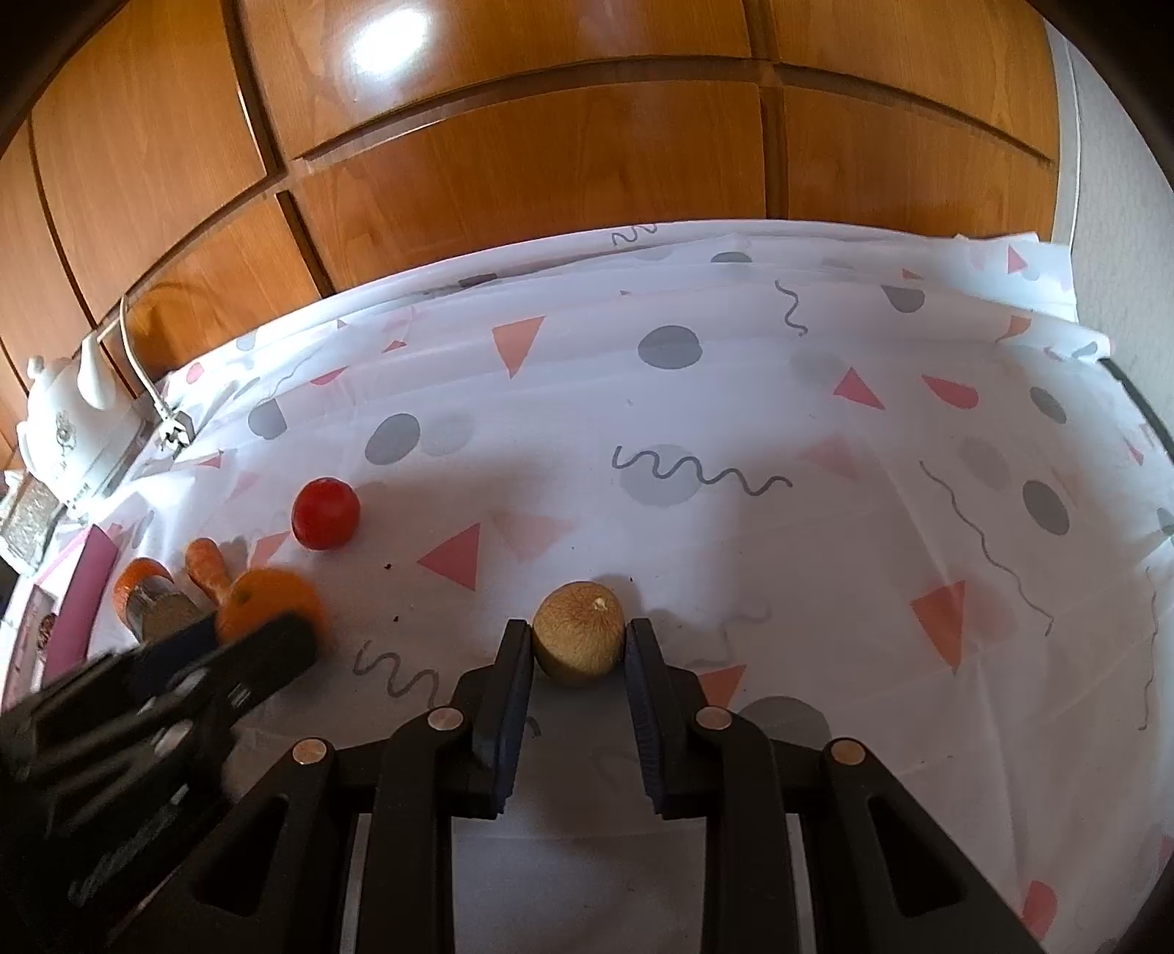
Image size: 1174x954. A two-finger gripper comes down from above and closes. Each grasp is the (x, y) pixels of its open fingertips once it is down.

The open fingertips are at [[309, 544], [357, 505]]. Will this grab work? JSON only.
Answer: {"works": false, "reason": "too_narrow"}

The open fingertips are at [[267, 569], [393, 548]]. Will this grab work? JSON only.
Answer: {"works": false, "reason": "slips"}

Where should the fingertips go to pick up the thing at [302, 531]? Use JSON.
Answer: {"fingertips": [[289, 569], [380, 485]]}

